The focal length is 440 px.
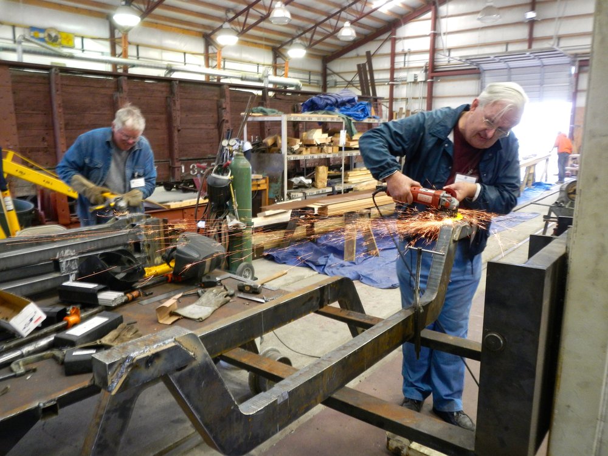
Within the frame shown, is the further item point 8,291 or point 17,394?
point 8,291

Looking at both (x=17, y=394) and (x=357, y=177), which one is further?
(x=357, y=177)

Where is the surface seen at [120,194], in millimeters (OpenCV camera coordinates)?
(-1431, -259, 3463)

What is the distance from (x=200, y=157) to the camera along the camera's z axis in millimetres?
8289

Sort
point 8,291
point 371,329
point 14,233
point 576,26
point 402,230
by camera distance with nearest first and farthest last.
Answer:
point 371,329 → point 8,291 → point 402,230 → point 14,233 → point 576,26

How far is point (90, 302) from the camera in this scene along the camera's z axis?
208 cm

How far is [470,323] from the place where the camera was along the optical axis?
3977 mm

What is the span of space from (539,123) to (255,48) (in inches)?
402

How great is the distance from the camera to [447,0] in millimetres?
16250

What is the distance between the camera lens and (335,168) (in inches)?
386

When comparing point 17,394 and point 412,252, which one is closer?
point 17,394

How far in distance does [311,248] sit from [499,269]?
5175 millimetres

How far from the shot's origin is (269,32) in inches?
614

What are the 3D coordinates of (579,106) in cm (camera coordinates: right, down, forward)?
(863, -379, 1388)

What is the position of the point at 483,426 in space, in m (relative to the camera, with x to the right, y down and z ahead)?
(0.49, 0.54, 1.21)

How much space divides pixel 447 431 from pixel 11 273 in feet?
6.63

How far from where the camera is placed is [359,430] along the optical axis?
2.46m

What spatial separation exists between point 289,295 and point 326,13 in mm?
15986

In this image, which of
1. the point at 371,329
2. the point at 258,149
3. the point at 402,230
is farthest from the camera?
the point at 258,149

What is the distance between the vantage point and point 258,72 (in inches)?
634

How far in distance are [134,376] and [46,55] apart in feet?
32.2

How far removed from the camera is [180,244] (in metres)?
2.61

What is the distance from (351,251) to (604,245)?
473 centimetres
